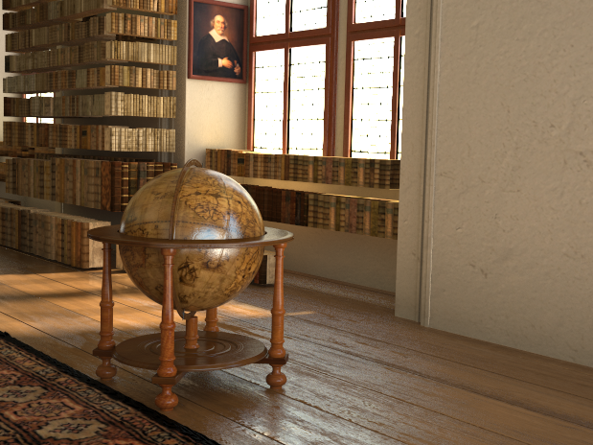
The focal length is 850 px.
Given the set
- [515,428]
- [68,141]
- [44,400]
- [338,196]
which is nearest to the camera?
[515,428]

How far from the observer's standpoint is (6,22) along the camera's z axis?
12709mm

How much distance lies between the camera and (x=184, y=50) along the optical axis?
10.7 m

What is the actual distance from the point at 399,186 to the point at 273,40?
10.3 ft

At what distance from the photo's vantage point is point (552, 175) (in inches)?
248

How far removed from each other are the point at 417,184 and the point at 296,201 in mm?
2139

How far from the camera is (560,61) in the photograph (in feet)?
20.4

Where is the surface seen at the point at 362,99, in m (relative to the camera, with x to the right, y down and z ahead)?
(0.74, -1.37, 9.42)

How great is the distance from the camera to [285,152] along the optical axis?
412 inches

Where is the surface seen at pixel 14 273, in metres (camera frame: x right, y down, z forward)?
(-3.18, 0.58, 9.90)

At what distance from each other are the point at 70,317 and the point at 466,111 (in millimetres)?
3819

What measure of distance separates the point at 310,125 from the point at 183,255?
5.39 meters

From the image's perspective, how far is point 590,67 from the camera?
6006mm

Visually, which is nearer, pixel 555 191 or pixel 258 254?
pixel 258 254

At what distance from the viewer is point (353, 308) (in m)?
8.18

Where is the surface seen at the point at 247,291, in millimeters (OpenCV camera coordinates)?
(-511, 723, 9035)

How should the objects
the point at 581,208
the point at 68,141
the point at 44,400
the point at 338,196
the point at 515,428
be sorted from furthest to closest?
the point at 68,141
the point at 338,196
the point at 581,208
the point at 44,400
the point at 515,428

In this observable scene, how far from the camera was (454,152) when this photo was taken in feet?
23.2

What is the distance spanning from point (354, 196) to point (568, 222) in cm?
367

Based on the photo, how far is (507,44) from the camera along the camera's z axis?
660cm

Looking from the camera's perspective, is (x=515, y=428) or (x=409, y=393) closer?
(x=515, y=428)

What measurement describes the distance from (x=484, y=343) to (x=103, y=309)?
3039mm
